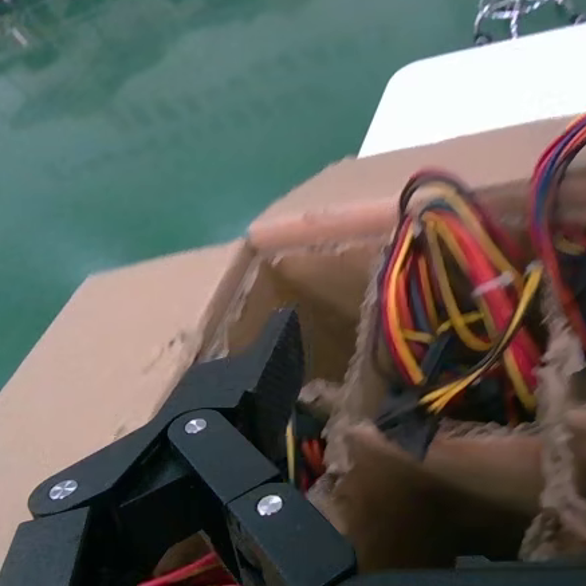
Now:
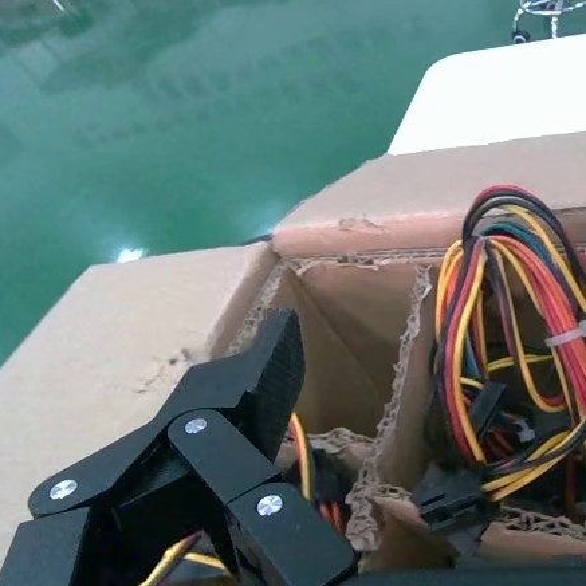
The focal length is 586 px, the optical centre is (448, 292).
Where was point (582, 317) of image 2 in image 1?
[502, 271]
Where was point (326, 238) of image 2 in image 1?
[294, 231]
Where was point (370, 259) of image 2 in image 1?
[334, 245]
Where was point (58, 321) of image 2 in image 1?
[64, 324]
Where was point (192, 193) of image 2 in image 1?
[171, 216]
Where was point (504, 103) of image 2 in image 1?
[462, 105]
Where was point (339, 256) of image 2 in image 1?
[307, 246]
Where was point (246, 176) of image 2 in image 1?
[223, 195]
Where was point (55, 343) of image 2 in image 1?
[65, 342]
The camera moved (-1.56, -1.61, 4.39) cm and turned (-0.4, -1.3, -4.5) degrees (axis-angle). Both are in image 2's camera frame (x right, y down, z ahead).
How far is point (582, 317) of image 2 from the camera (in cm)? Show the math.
Match in image 1: (502, 271)
Lens distortion: small
With the camera's turn undone = (502, 271) rotated by (0.4, 1.3, 4.5) degrees = (517, 272)
Shift in x = 517 - 582 = -65 px
Pixels from centre = 517 - 448 = 69 px
Depth = (focal length * move right - pixels from centre * move ahead) / shift = (586 * (-1.56) - 69 * 4.39) / (-65) = (-914.16 - 302.91) / (-65) = -1217.07 / (-65) = 18.7 cm
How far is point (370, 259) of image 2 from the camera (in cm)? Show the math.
Match in image 1: (334, 245)
Lens distortion: small
With the camera's turn undone = (334, 245) rotated by (0.4, 1.3, 4.5) degrees = (352, 233)
Shift in y = 233 - 259 = -26 px
Pixels from centre = 233 - 292 = -59 px
Depth = (focal length * move down - pixels from centre * move ahead) / shift = (586 * (-1.61) - (-59) * 4.39) / (-26) = (-943.46 - (-259.01)) / (-26) = -684.45 / (-26) = 26.3 cm
